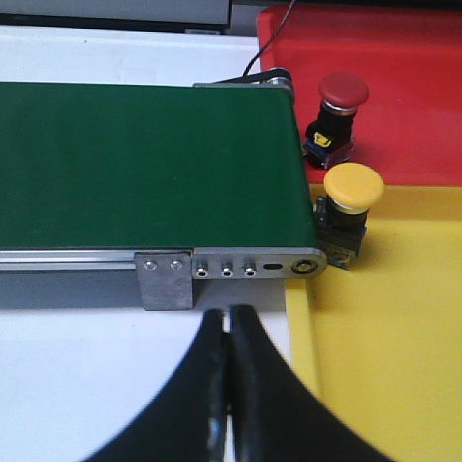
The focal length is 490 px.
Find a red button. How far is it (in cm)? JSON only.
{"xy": [343, 89], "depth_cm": 37.1}
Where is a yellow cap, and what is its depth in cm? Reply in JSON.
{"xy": [354, 184], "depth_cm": 31.1}
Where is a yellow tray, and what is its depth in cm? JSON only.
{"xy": [420, 343], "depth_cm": 32.8}
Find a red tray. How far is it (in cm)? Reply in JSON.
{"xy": [453, 115], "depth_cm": 48.2}
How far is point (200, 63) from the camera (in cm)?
51.4
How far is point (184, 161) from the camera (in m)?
0.327
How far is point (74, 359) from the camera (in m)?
0.312
